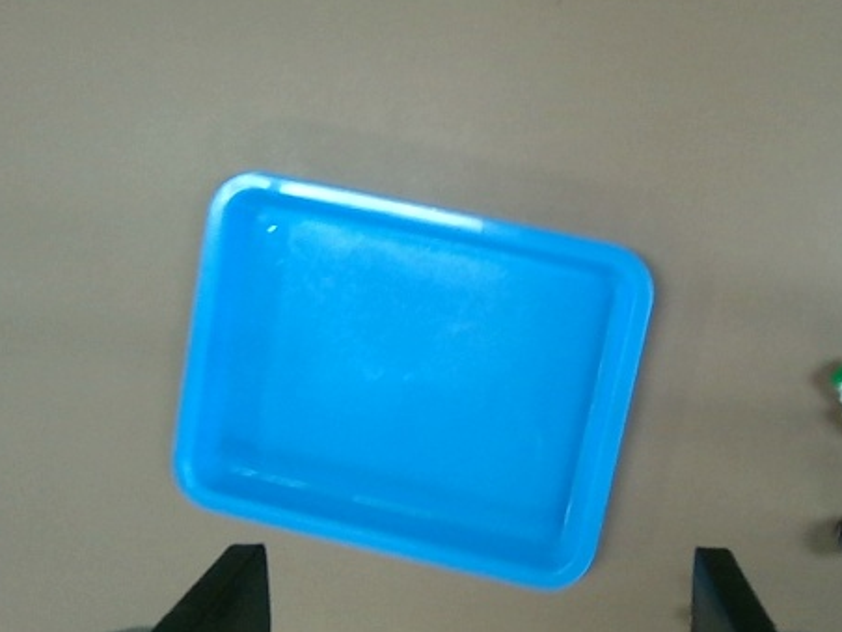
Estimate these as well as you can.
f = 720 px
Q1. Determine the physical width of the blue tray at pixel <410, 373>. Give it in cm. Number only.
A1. 33.2

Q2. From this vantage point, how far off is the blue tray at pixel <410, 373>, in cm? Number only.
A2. 56.3

